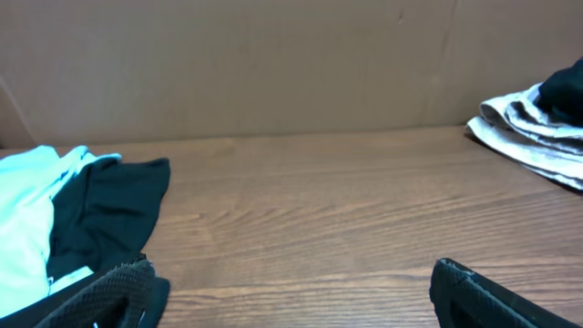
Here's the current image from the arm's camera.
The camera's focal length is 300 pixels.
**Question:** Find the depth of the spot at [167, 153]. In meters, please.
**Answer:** 0.561 meters.

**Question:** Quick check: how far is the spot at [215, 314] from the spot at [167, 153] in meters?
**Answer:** 0.371 meters.

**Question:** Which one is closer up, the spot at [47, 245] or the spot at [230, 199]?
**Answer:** The spot at [47, 245].

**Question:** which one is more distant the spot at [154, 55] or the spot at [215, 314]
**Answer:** The spot at [154, 55].

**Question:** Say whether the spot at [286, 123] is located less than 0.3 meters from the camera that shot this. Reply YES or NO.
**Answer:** NO.

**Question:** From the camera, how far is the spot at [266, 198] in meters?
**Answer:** 0.431 meters.

